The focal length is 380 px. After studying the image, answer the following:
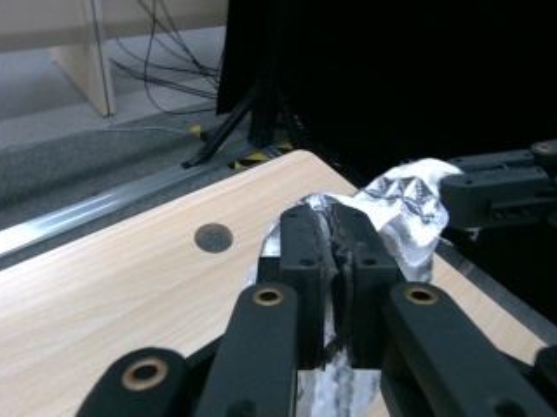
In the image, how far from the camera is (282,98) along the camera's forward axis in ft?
4.749

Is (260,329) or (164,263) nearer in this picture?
(260,329)

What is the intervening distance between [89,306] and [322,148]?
3.786ft

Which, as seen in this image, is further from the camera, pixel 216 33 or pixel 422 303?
pixel 216 33

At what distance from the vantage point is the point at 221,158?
5.011 ft

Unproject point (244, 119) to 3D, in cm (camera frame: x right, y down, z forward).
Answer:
(-15.3, -40.8, 172.6)

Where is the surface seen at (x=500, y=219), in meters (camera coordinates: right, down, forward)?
(0.093, 0.005, 0.154)

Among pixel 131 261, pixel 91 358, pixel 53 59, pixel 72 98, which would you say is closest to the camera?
pixel 91 358

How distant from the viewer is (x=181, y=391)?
5.6 centimetres

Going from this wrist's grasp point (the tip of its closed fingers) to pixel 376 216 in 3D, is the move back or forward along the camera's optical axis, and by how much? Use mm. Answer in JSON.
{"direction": "forward", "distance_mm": 26}

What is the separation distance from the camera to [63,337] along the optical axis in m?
0.373

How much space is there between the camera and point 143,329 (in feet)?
1.287

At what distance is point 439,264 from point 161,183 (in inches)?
43.22

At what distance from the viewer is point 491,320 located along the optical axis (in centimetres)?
47.3

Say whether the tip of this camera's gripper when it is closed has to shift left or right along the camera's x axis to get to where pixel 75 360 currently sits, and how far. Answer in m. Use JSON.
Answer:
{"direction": "left", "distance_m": 0.205}

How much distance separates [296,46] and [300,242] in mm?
1384

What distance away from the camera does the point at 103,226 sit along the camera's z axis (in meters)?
1.235

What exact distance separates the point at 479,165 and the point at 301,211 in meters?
0.098

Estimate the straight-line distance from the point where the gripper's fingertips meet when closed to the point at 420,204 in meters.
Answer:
0.068

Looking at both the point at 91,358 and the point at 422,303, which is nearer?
the point at 422,303

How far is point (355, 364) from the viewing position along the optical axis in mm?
80

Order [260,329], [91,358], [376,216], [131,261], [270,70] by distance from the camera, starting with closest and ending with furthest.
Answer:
1. [260,329]
2. [376,216]
3. [91,358]
4. [131,261]
5. [270,70]

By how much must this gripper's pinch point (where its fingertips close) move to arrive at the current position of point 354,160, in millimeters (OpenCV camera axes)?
(256, -178, 1221)

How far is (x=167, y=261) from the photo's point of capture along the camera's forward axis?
454 millimetres

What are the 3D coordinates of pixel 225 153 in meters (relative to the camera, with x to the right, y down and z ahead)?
(-0.215, -0.224, 1.552)

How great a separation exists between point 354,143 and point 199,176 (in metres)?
0.592

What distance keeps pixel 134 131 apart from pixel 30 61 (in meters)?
0.702
